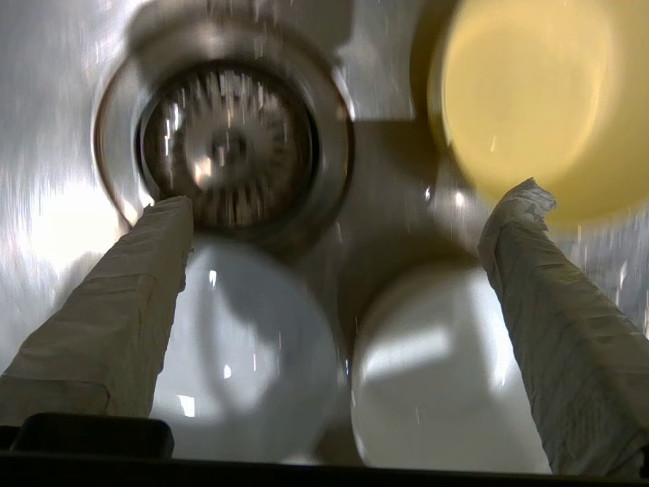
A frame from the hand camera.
[INFO] the point at (33, 38) z distance from camera: 0.167m
[INFO] estimated depth of the point at (234, 70): 0.189m
[INFO] range to the point at (377, 247): 0.224m
